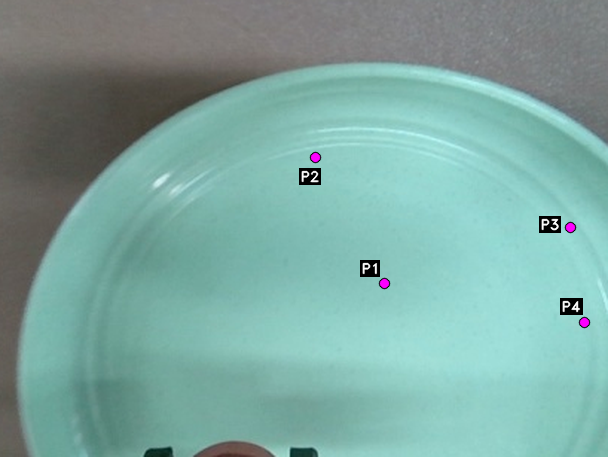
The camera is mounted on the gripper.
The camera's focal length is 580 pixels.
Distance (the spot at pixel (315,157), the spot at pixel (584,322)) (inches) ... 3.8
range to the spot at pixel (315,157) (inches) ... 6.6
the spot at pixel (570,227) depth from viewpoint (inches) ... 6.7
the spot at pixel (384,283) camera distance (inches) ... 7.0
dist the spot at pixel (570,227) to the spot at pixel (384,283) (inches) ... 2.2
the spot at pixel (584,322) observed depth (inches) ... 7.0
